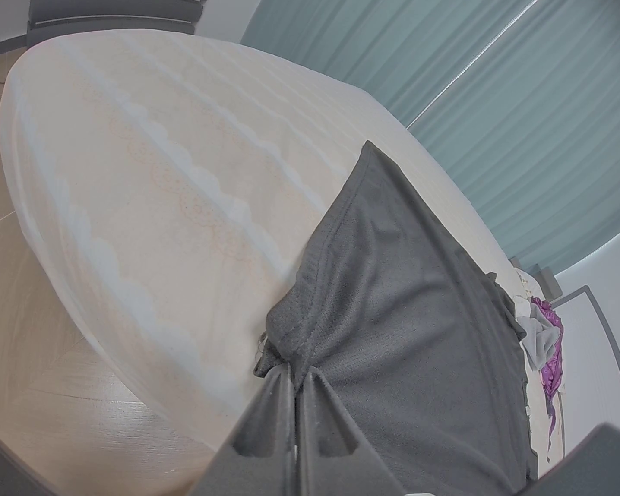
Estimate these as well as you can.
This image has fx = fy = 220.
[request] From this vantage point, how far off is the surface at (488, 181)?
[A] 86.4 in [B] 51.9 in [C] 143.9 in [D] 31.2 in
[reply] [B] 51.9 in
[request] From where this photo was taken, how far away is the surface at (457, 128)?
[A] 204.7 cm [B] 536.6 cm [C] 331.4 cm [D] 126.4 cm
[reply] [D] 126.4 cm
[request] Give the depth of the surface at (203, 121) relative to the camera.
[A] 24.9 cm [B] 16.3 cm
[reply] [B] 16.3 cm
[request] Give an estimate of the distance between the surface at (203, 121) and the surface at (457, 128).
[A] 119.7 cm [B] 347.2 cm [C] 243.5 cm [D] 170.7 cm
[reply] [D] 170.7 cm
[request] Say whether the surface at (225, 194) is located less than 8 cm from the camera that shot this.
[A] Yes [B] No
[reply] [B] No
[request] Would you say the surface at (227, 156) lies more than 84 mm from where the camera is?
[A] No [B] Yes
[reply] [B] Yes
